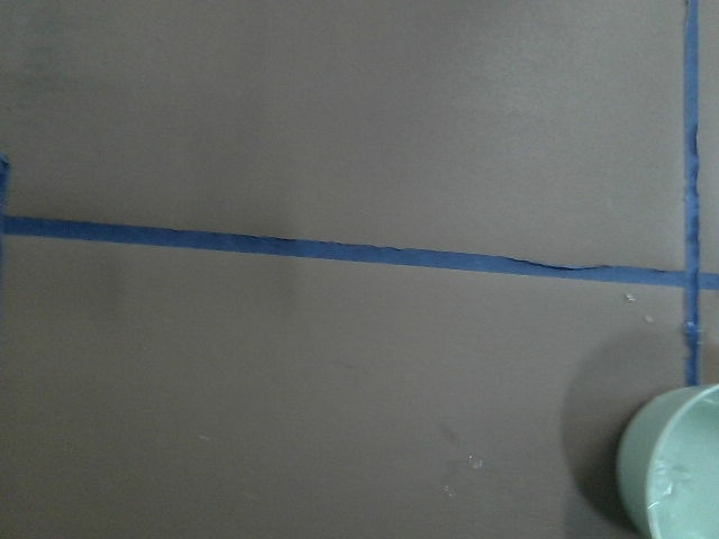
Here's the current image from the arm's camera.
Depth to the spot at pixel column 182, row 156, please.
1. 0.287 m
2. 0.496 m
1
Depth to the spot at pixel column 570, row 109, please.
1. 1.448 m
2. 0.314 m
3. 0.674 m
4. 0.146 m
2
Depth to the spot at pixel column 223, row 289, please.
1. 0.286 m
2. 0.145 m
1
